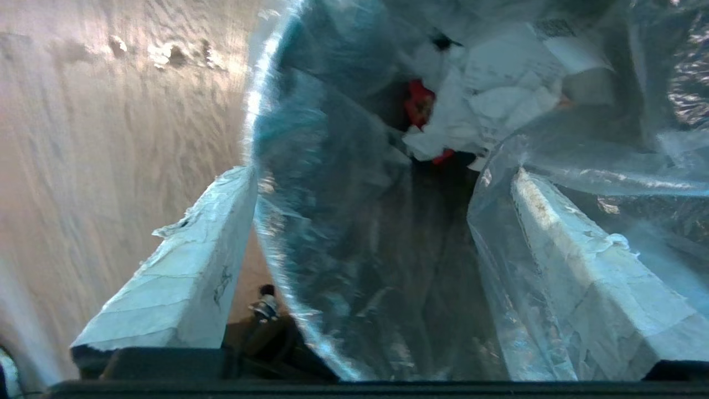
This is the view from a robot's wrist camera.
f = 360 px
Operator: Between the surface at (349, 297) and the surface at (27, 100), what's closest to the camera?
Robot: the surface at (349, 297)
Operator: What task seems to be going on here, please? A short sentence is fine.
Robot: The gripper seems to be dropping something into a lined bin or handling its bag.
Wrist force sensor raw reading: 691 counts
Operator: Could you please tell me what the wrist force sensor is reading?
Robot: The wrist force sensor is reading 691 counts.
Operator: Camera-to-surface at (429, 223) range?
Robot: 267mm
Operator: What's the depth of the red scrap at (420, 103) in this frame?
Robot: 323mm
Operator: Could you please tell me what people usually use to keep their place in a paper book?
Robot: A bookmark
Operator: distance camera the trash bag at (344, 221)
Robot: 175mm
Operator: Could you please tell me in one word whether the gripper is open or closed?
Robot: Open
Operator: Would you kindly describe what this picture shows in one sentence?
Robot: Two gripper fingers wrapped in worn white tape reach over a clear plastic liner holding crumpled white paper and something red, with a wood-look surface to the left.
